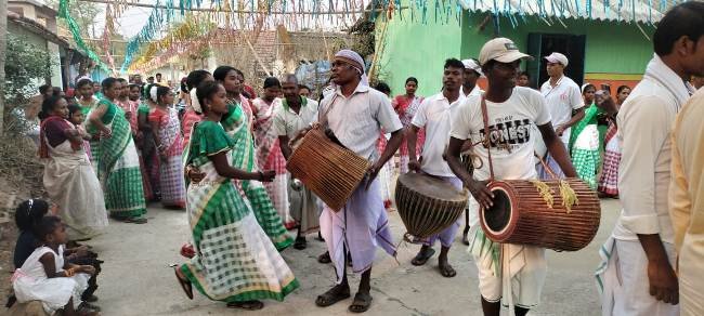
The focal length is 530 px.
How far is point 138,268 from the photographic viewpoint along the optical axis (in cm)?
467

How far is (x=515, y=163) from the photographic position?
2881 millimetres

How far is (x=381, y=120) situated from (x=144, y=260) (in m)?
2.67

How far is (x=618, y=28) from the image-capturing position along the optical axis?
33.3ft

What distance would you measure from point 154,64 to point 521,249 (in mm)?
24813

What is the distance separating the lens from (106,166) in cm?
629

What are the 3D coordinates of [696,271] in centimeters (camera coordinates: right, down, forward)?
(94, 31, 146)

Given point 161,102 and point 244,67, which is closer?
point 161,102

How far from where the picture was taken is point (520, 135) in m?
2.90

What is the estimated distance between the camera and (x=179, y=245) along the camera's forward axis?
542 centimetres

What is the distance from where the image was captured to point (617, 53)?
10.3 metres

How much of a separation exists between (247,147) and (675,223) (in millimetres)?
3125

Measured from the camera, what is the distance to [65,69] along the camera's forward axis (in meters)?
21.7

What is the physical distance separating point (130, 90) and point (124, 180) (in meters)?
1.70

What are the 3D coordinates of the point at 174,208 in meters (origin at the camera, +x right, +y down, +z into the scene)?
(-2.36, 0.67, 7.11)

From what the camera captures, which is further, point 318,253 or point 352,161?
point 318,253

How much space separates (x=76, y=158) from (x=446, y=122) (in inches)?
140

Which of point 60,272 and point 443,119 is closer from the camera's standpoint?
point 60,272

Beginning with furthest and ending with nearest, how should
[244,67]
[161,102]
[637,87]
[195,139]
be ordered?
[244,67], [161,102], [195,139], [637,87]

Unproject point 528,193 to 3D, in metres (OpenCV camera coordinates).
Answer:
(0.83, 0.17, 2.51)

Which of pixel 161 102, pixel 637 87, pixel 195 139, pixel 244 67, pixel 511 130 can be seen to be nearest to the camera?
pixel 637 87

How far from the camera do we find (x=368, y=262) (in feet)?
12.7

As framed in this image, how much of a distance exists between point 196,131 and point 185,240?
243 cm
